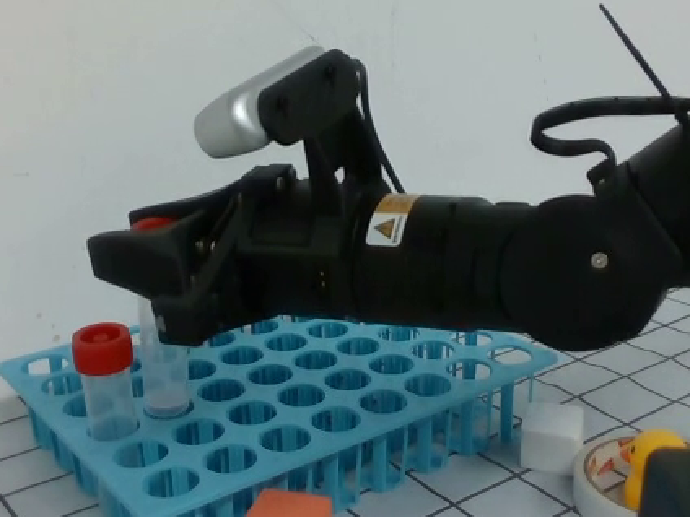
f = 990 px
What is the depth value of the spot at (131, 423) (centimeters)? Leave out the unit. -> 51.5
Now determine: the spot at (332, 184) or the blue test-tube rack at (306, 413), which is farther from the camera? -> blue test-tube rack at (306, 413)
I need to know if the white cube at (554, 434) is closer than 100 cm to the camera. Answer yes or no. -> yes
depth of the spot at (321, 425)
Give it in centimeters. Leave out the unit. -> 54.1
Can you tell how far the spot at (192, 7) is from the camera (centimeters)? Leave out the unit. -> 67.6
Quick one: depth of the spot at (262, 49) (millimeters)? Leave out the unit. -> 720
